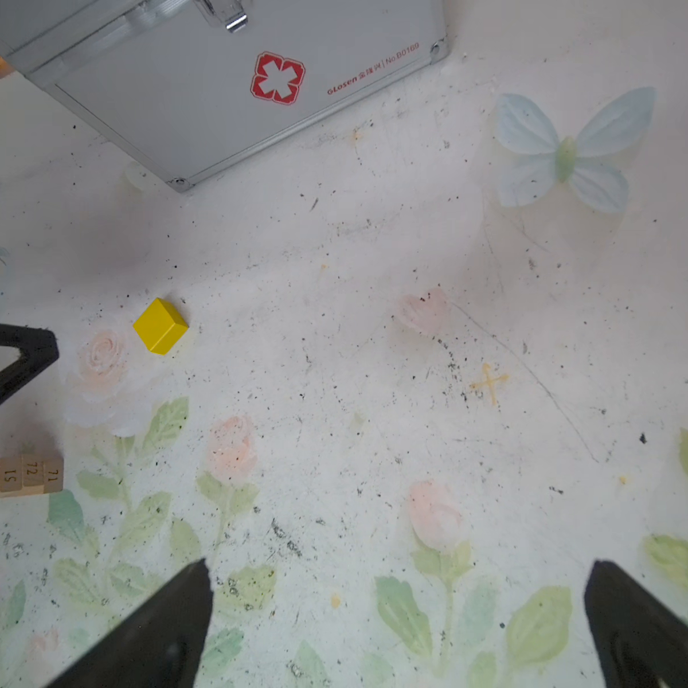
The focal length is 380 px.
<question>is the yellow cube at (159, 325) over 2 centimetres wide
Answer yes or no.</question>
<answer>yes</answer>
